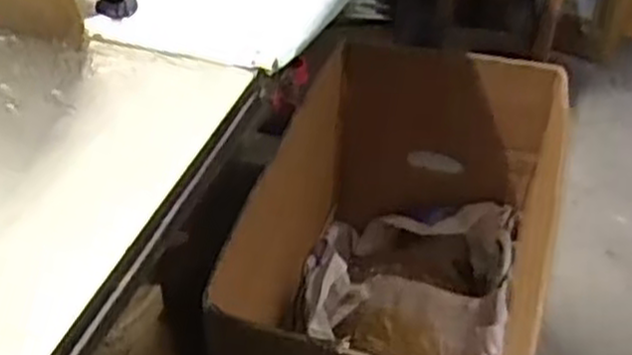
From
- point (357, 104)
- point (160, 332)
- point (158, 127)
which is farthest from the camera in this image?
point (357, 104)

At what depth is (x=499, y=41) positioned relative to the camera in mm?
2216

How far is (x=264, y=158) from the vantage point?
1661mm

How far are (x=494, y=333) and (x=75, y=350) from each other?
2.820 ft

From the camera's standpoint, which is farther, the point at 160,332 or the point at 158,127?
the point at 160,332

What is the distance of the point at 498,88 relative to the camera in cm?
125.4

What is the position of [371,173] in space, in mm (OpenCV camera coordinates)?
(98, -6, 1506)

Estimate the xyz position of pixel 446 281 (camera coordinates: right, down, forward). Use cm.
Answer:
(24.1, 20.0, 156.2)

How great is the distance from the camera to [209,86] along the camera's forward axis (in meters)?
0.70

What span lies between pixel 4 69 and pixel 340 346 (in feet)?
1.37

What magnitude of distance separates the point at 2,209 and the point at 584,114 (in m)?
1.66

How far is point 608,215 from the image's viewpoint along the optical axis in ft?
5.74

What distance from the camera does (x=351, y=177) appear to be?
149.9 centimetres

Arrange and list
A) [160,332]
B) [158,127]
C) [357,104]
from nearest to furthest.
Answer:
[158,127], [160,332], [357,104]

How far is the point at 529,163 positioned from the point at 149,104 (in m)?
0.83

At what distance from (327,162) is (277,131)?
313mm

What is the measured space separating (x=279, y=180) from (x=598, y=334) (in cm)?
62.0

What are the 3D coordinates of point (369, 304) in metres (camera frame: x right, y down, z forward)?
(0.083, 0.207, 1.307)

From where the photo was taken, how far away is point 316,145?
1319 millimetres

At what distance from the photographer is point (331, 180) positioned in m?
1.44

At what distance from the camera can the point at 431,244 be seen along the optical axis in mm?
1542
